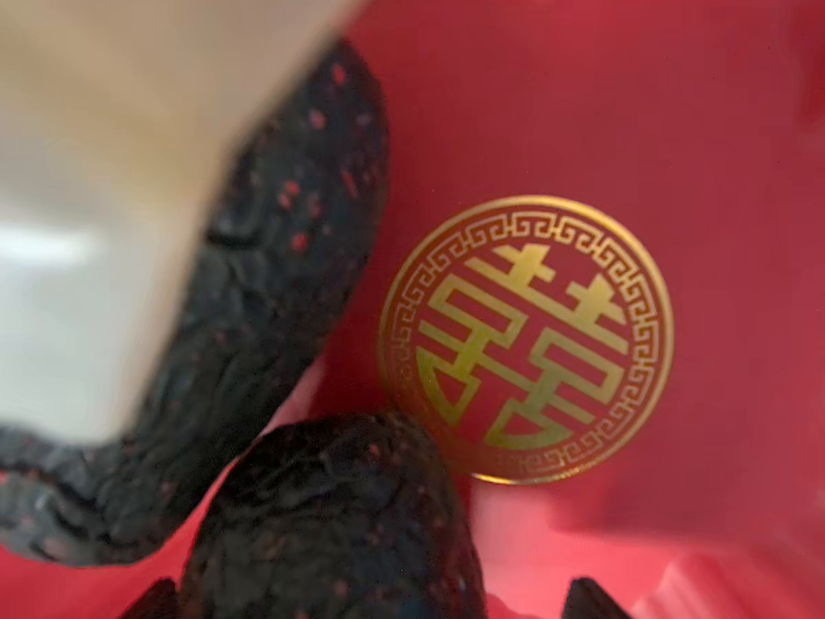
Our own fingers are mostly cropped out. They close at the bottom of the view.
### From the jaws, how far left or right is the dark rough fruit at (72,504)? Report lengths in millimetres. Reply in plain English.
The lateral move that lines the hand up with the dark rough fruit at (72,504) is 39 millimetres to the left.

